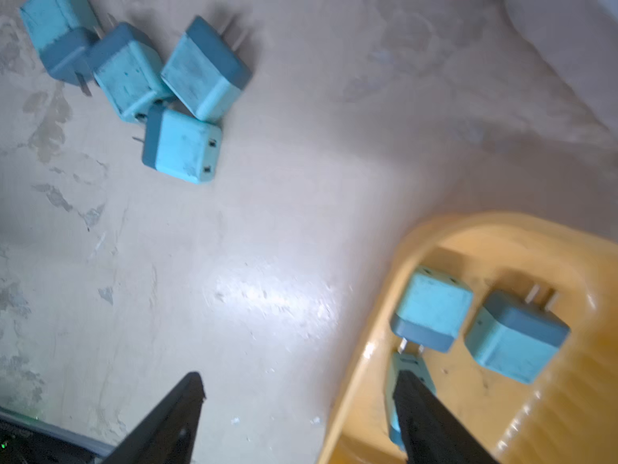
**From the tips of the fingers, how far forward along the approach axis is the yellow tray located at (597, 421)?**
In the gripper's forward direction, the gap from the tips to the yellow tray measures 4.7 cm.

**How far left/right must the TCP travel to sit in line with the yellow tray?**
For the fingers to line up with the yellow tray, the hand should shift 19.7 cm to the right.

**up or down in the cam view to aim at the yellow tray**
To point right at the yellow tray, the image-frame shift for the gripper is down.

